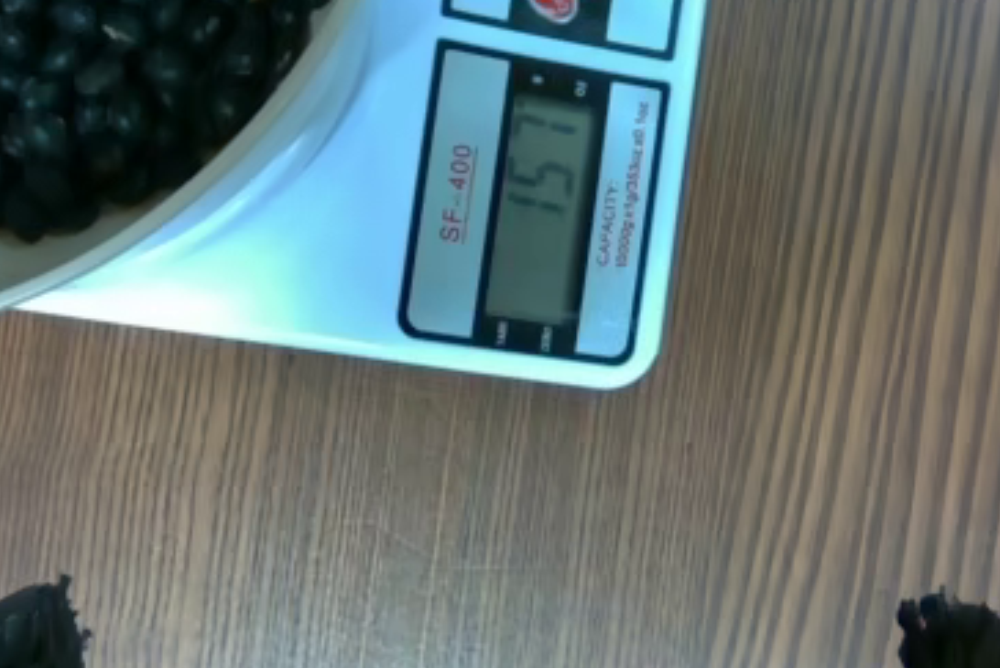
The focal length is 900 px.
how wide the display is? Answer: 19 millimetres
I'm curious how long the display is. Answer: 50 millimetres
